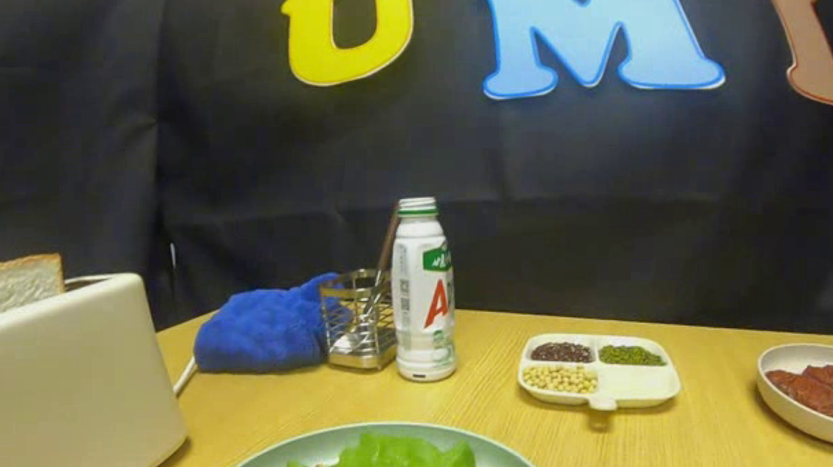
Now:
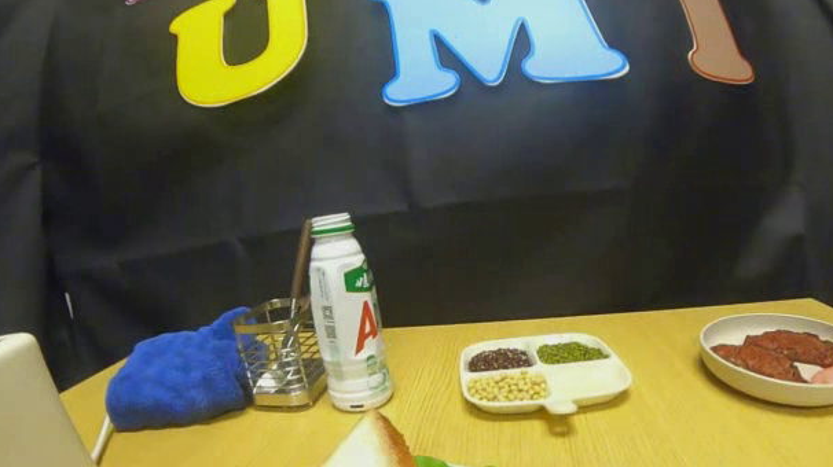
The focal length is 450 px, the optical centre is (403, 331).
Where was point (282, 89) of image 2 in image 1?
[388, 75]
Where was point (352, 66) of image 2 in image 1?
[455, 57]
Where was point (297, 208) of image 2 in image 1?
[396, 188]
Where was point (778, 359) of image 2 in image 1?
[829, 393]
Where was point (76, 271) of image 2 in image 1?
[182, 225]
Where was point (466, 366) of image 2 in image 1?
[529, 353]
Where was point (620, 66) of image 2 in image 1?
[716, 78]
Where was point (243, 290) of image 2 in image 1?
[337, 258]
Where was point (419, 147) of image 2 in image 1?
[516, 141]
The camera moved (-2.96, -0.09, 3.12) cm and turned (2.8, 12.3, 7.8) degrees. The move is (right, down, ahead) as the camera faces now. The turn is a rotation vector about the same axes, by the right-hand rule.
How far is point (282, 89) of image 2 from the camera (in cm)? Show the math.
In image 1: (388, 75)
Lens distortion: too large to triangulate
Depth by eye ≈ 62.9 cm
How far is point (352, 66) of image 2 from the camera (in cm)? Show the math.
In image 1: (455, 57)
Lens distortion: too large to triangulate
Depth by eye ≈ 58.9 cm
